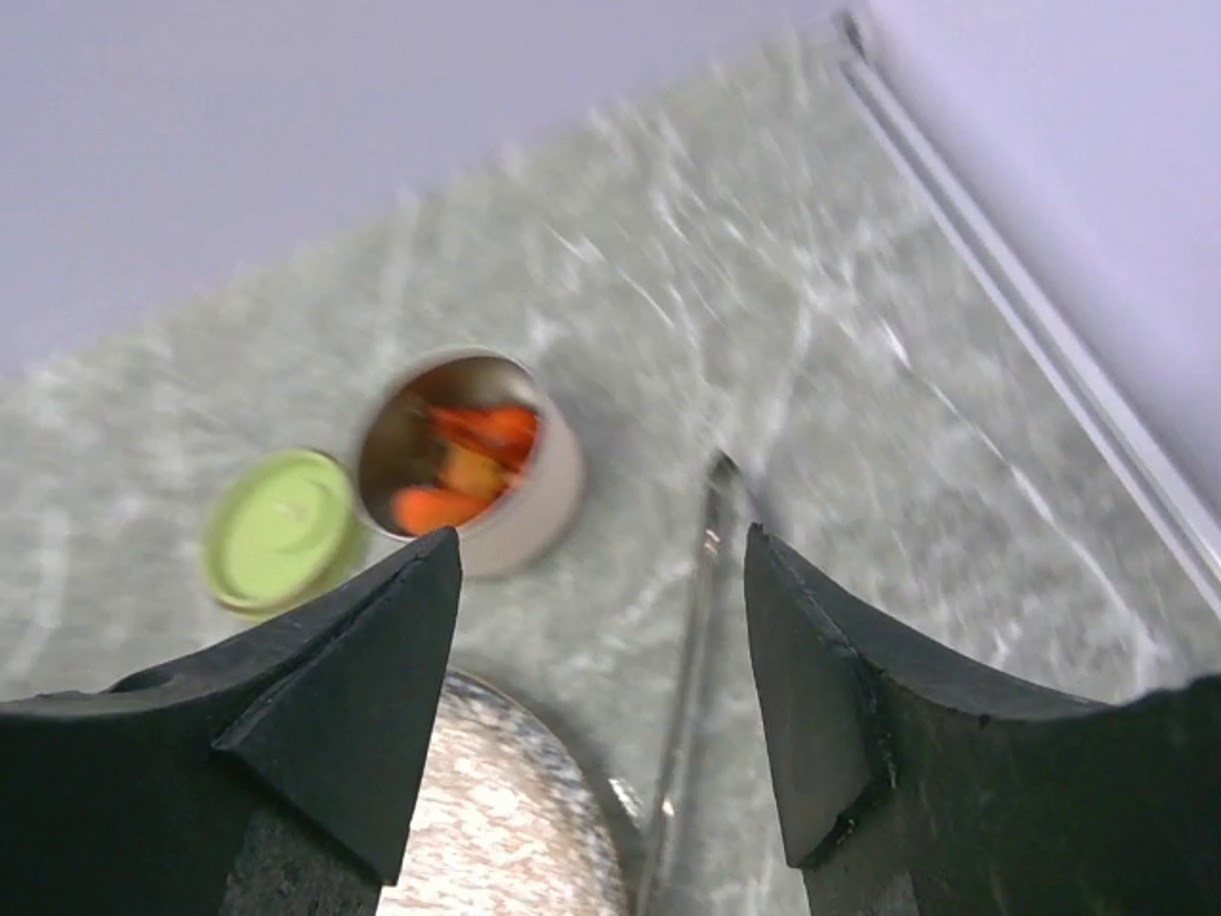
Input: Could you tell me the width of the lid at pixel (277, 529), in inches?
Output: Just about 4.2 in.
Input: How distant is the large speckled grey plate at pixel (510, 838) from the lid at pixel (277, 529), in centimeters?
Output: ~24.1 cm
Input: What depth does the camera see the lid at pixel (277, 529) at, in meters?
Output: It's roughly 0.465 m from the lens.
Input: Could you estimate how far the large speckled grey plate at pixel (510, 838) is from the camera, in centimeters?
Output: 34.4 cm from the camera.
